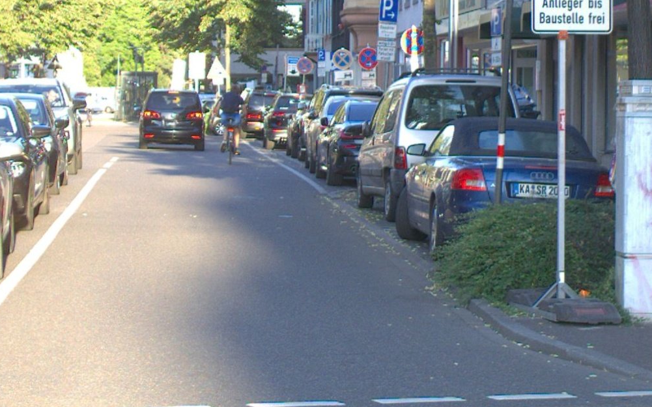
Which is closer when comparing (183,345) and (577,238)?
(183,345)

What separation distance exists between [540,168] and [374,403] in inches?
376

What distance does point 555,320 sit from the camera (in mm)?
15006

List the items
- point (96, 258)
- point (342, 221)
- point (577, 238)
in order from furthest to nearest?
1. point (342, 221)
2. point (96, 258)
3. point (577, 238)

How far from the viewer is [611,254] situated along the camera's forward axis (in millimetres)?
16737

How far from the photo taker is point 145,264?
62.3 feet

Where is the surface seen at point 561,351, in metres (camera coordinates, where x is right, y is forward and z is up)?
(1.45, 13.77, -0.90)

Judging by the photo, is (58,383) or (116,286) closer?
(58,383)

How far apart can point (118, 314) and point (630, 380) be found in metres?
4.08

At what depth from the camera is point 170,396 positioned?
1104cm

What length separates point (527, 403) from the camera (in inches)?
443

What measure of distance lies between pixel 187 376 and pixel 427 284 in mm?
6073

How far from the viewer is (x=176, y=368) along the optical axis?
12138mm

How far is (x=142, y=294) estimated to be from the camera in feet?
54.0

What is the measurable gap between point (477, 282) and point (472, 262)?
54cm

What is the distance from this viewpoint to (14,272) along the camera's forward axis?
694 inches

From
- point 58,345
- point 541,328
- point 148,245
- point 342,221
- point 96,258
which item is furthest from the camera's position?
point 342,221

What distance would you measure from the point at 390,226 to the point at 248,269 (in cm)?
661

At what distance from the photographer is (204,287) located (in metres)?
17.2

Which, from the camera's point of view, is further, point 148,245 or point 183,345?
point 148,245

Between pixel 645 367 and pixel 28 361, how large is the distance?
361cm

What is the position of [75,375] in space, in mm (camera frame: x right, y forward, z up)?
(-1311, 11705, -894)

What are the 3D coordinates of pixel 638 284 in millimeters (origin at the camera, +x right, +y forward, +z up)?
(2175, 15577, -561)
